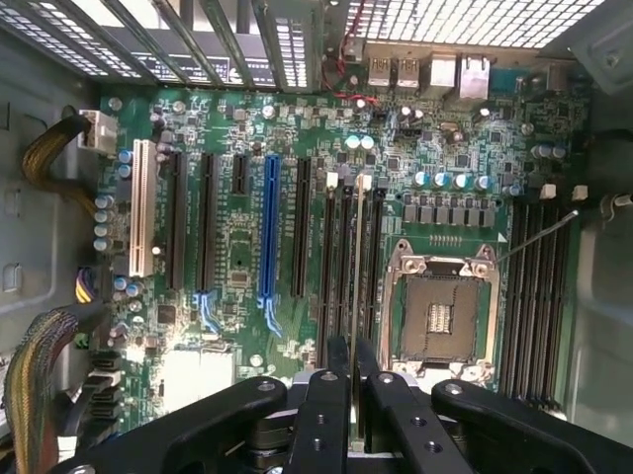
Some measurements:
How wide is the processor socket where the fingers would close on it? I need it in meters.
0.047 m
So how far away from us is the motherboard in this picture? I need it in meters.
0.256 m
